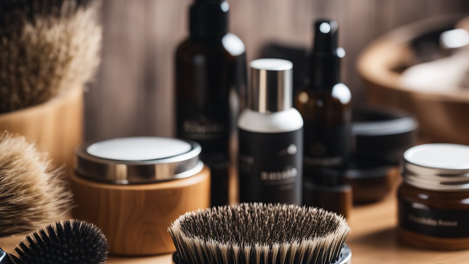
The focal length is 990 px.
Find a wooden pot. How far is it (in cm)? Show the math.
Position in the image: (139, 210)
Edges: (73, 216), (209, 203)
Apparent size = sqrt((209 - 73)^2 + (216 - 203)^2) = 137 px
Actual size ≈ 8.7 cm
Distance = focal length * actual size / apparent size = 990 * 8.7 / 137 = 62.9 cm
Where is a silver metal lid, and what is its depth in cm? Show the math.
Position in the image: (139, 159)
Edges: (76, 161), (198, 158)
Apparent size = sqrt((198 - 76)^2 + (161 - 158)^2) = 122 px
Actual size ≈ 7.8 cm
Distance = focal length * actual size / apparent size = 990 * 7.8 / 122 = 63.3 cm
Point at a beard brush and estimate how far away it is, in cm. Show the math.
Position in the image: (260, 249)
Edges: (176, 251), (349, 251)
Apparent size = 349 - 176 = 173 px
Actual size ≈ 10.1 cm
Distance = focal length * actual size / apparent size = 990 * 10.1 / 173 = 57.8 cm
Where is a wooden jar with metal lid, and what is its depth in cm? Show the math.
Position in the image: (139, 190)
Edges: (75, 200), (210, 177)
Apparent size = sqrt((210 - 75)^2 + (200 - 177)^2) = 137 px
Actual size ≈ 8.7 cm
Distance = focal length * actual size / apparent size = 990 * 8.7 / 137 = 62.9 cm
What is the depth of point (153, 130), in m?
0.880
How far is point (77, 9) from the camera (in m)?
0.692
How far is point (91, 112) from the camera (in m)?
0.830
